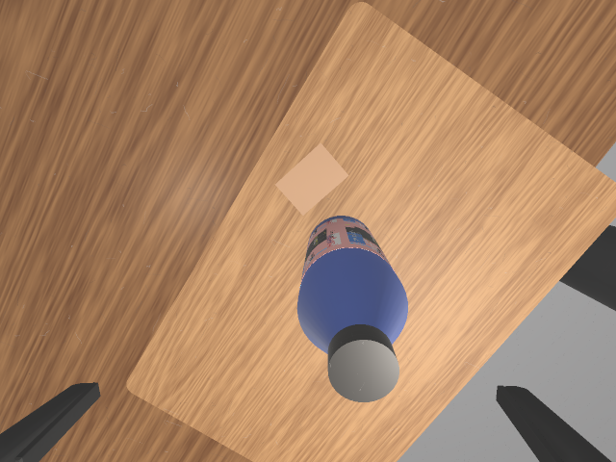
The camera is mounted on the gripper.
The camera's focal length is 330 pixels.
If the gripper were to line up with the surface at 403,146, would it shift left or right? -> right
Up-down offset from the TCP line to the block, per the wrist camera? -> 44 mm up
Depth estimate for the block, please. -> roughly 277 mm
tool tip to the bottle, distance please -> roughly 78 mm
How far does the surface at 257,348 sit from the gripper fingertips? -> roughly 284 mm
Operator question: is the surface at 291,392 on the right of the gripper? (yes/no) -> no
